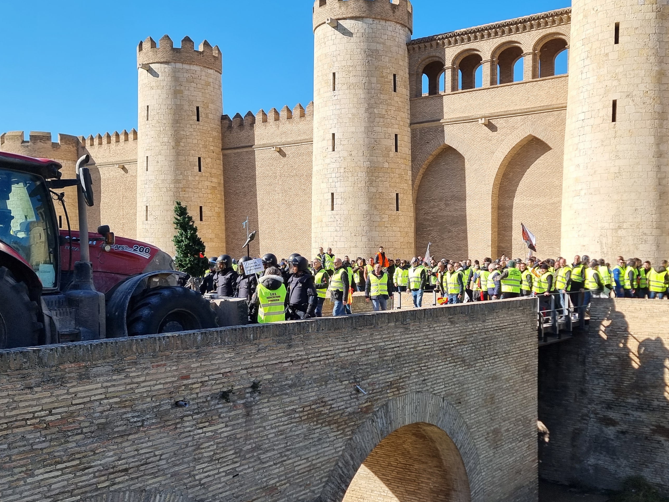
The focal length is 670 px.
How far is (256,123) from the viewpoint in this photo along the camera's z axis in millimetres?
29171

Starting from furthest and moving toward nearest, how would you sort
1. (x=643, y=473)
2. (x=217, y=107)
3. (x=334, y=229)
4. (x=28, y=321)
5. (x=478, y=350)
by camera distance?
(x=217, y=107) → (x=334, y=229) → (x=643, y=473) → (x=478, y=350) → (x=28, y=321)

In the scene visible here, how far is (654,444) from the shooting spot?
16.0 m

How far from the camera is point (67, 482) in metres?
6.01

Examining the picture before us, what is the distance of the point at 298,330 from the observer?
331 inches

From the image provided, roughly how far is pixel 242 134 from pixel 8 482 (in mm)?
25051

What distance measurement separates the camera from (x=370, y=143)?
23839 millimetres

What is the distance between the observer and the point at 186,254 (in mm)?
23520

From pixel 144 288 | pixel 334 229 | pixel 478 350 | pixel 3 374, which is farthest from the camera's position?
pixel 334 229

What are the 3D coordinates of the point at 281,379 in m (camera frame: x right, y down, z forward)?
(-0.63, 1.56, 8.16)

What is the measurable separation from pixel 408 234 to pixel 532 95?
21.2ft

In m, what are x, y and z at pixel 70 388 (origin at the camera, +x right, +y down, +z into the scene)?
(-2.32, 1.22, 6.10)

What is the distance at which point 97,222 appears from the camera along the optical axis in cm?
3493

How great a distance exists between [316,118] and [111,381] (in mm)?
19478

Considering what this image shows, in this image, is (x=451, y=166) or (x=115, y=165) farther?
(x=115, y=165)

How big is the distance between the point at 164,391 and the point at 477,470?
7.76 metres

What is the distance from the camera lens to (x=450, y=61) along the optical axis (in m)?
24.4

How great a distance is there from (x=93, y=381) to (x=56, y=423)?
0.47 metres

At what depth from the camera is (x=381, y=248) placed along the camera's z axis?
2364 cm

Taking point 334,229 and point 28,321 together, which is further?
point 334,229

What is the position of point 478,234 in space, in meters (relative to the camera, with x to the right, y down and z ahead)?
(5.16, -0.58, 23.71)

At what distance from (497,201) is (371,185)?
4.52 m

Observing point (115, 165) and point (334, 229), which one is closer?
point (334, 229)
